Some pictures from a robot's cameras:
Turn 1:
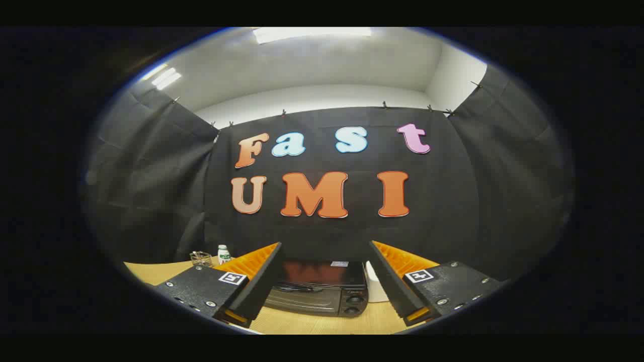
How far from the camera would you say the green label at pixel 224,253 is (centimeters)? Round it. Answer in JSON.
{"value_cm": 62}
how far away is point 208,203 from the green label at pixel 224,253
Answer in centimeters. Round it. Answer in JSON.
{"value_cm": 58}
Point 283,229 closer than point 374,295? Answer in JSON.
{"value": false}
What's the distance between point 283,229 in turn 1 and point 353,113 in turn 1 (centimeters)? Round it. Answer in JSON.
{"value_cm": 92}
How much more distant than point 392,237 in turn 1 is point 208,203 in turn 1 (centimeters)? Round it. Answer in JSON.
{"value_cm": 24}
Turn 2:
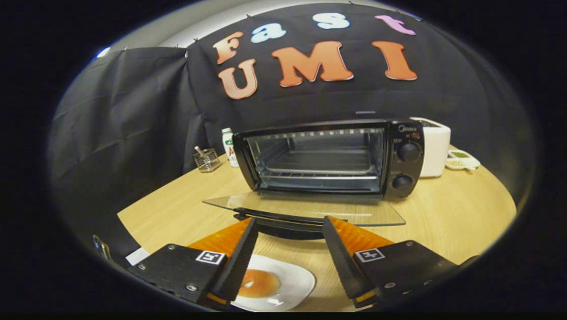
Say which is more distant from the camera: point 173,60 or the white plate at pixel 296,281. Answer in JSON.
{"value": "point 173,60"}
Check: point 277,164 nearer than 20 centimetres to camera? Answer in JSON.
{"value": false}
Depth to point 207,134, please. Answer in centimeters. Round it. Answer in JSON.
{"value_cm": 123}
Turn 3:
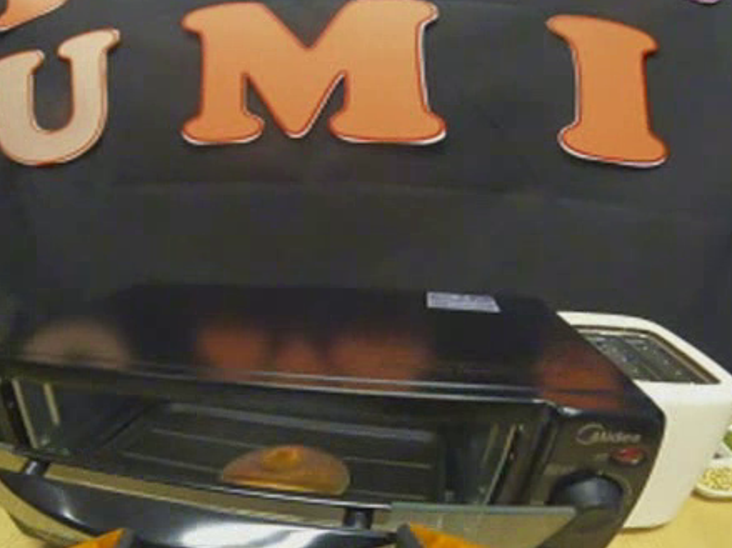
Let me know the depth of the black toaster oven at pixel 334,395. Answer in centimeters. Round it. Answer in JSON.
{"value_cm": 24}
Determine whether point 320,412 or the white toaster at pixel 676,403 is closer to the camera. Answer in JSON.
{"value": "point 320,412"}
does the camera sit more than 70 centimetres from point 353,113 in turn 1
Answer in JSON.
{"value": true}
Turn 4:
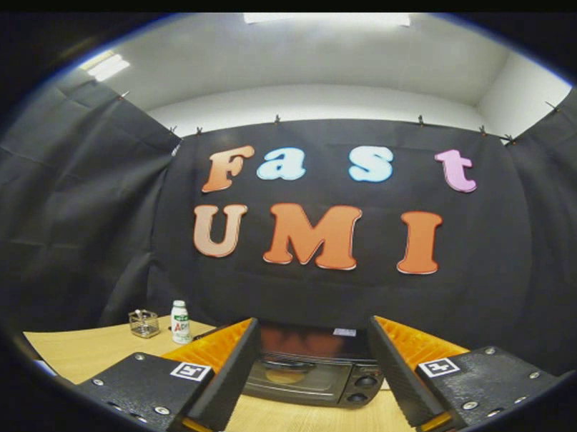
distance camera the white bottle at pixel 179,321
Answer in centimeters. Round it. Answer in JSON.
{"value_cm": 64}
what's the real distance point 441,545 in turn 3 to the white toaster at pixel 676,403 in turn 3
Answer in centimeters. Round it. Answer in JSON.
{"value_cm": 28}
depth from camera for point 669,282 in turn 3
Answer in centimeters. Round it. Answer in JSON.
{"value_cm": 73}
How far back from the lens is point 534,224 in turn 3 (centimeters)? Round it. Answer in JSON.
{"value_cm": 73}
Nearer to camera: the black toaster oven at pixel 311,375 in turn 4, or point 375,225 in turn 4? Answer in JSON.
{"value": "black toaster oven at pixel 311,375 in turn 4"}
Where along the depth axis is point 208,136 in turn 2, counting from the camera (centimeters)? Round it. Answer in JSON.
{"value_cm": 124}
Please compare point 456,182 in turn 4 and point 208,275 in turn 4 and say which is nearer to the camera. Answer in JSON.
{"value": "point 456,182 in turn 4"}
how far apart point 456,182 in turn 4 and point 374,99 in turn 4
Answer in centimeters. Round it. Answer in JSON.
{"value_cm": 126}
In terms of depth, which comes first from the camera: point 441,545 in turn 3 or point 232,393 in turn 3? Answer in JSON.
{"value": "point 441,545 in turn 3"}
